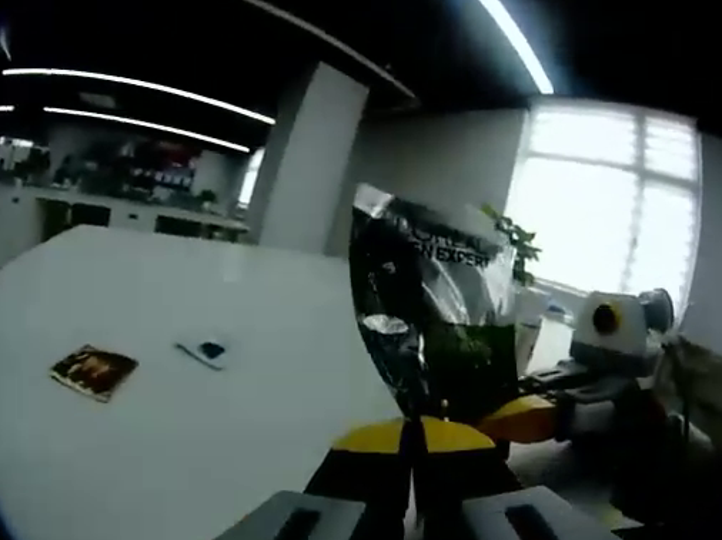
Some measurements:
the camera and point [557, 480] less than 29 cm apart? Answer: Yep.
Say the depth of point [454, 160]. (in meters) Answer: 2.894 m or so.
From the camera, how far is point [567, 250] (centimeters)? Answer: The camera is 206.0 cm from point [567, 250].
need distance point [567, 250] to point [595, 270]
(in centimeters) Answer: My estimate is 30.2 cm.
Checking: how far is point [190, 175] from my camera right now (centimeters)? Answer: That's 453.1 cm.
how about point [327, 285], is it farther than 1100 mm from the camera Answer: Nope.
